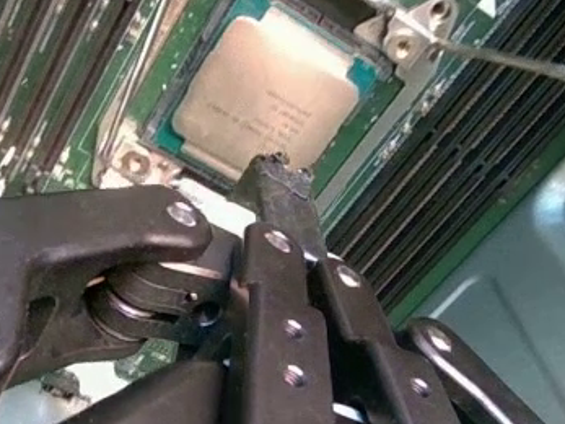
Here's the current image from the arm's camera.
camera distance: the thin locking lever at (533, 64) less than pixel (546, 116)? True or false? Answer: True
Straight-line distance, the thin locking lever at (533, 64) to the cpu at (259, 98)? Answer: Around 7.1 centimetres
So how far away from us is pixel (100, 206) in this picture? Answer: Around 10.1 centimetres
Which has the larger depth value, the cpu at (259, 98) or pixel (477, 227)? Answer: Pixel (477, 227)
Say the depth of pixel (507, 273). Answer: Around 21.1 centimetres
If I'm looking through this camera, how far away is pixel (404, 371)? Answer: Around 9.8 centimetres
